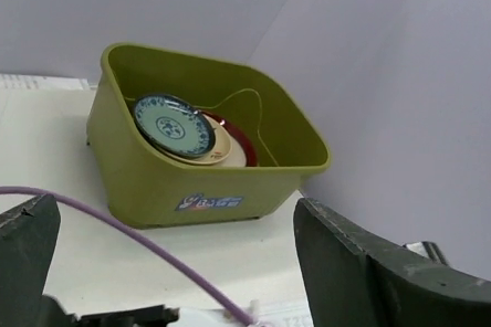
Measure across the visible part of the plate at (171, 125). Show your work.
Real size: about 14.8 cm
Opposite edges: (135, 103), (213, 147)
Apparent size = sqrt((213 - 135)^2 + (147 - 103)^2) = 90 px
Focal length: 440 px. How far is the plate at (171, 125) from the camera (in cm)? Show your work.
Depth = focal length * real size / apparent size = 440 * 14.8 / 90 = 72.4 cm
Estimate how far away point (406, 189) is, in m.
0.822
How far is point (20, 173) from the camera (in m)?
0.635
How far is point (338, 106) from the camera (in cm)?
91.7
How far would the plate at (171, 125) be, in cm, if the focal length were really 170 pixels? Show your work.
Depth = focal length * real size / apparent size = 170 * 14.8 / 90 = 28.0 cm
